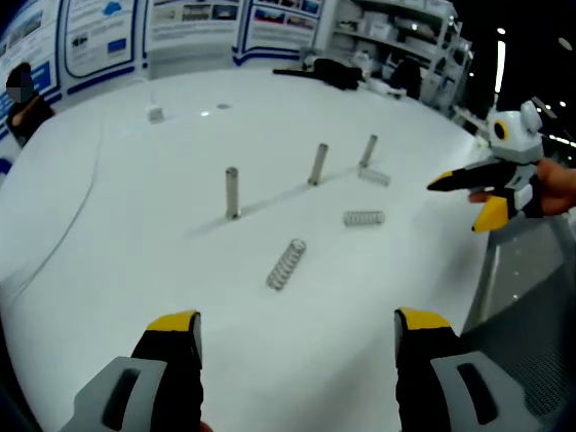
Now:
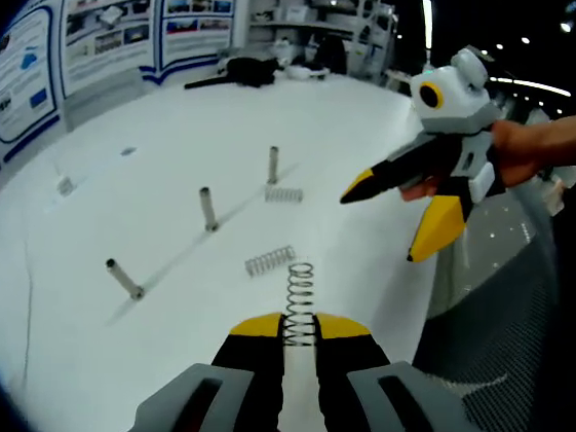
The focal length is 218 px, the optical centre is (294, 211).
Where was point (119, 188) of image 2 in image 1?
[216, 132]
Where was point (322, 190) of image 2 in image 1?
[406, 182]
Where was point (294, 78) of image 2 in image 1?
[373, 91]
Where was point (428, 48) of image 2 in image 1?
[497, 92]
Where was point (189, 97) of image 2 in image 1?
[279, 80]
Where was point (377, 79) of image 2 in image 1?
[445, 112]
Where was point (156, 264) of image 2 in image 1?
[256, 197]
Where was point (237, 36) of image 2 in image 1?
[320, 39]
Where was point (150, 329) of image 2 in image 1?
[239, 248]
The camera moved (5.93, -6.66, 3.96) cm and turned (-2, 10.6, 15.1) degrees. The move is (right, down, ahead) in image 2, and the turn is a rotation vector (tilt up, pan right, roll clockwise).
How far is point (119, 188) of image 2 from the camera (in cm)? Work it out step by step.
Match in image 1: (216, 132)
Lens distortion: too large to triangulate
Depth by eye: about 28.0 cm
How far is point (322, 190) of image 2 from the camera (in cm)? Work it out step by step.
Match in image 1: (406, 182)
Lens distortion: too large to triangulate
Depth by eye: about 32.6 cm
